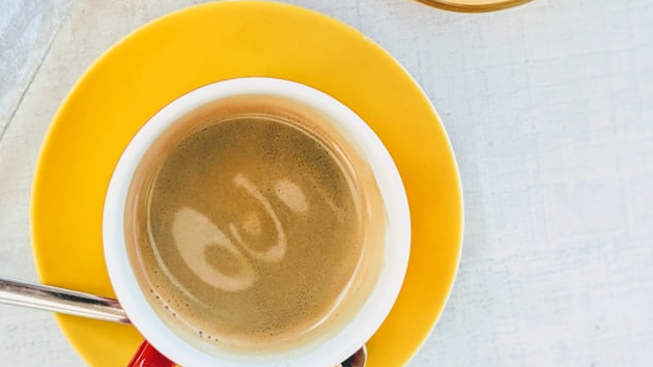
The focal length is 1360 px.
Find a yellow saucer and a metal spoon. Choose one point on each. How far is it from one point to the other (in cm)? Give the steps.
Yellow saucer: at (203, 63), depth ≈ 44.5 cm
Metal spoon: at (67, 304), depth ≈ 43.0 cm
Difference in the image plane ≈ 8.7 cm
Depth difference = 44.5 - 43.0 = 1.5 cm
Total distance = √(difference in the image plane² + depth difference²) = √(8.7² + 1.5²) = 8.8 cm
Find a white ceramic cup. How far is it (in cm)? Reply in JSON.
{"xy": [268, 358], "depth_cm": 42.9}
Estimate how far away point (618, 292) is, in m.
0.493
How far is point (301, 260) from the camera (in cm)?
45.3
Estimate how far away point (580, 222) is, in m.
0.492
